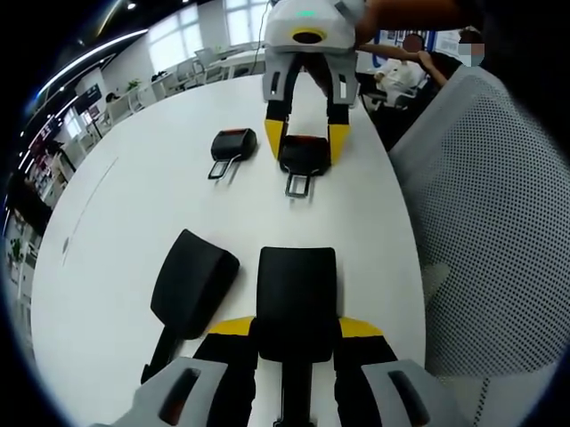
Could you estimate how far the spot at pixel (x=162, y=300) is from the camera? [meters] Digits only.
0.110
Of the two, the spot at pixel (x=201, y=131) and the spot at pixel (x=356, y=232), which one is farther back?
spot at pixel (x=201, y=131)
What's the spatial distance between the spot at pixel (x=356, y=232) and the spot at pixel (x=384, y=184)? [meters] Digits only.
0.076
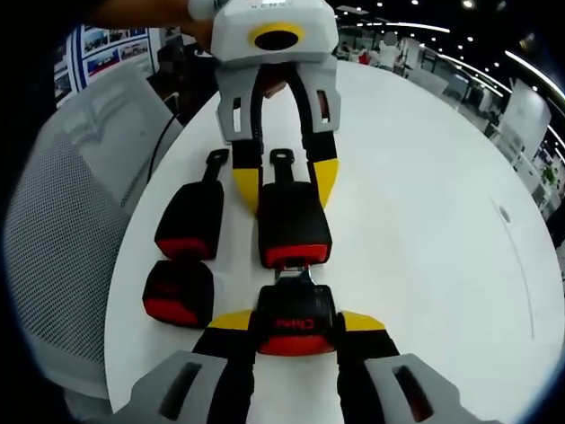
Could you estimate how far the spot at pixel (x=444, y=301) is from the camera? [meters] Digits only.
0.120
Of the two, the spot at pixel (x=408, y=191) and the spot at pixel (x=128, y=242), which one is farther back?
spot at pixel (x=408, y=191)
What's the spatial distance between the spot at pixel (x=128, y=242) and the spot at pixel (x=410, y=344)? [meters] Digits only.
0.296
